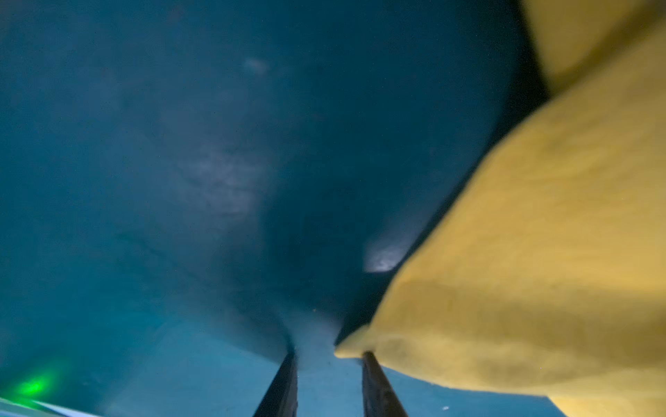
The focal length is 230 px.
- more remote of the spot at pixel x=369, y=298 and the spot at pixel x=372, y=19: spot at pixel x=369, y=298
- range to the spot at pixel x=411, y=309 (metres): 0.083
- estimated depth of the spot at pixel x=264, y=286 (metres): 0.080
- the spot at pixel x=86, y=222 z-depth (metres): 0.063
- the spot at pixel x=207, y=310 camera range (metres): 0.085
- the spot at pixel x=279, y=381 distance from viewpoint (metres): 0.075
